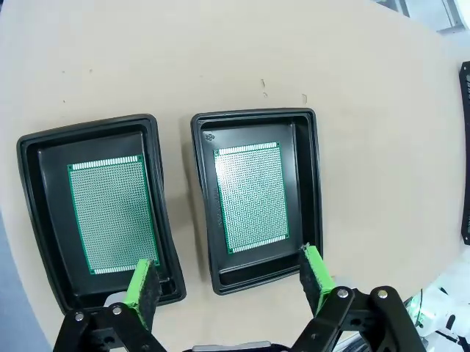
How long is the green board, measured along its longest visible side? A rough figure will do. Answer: About 5 inches.
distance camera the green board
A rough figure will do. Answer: About 12 inches.
